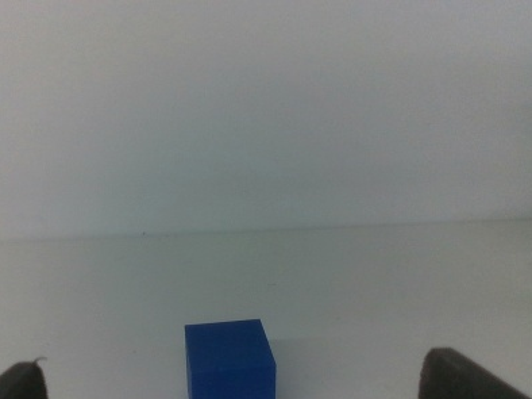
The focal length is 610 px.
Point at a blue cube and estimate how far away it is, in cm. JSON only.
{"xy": [230, 356], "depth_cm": 36.0}
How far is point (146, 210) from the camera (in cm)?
62.8
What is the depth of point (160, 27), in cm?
55.3
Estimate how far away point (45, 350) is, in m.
0.461
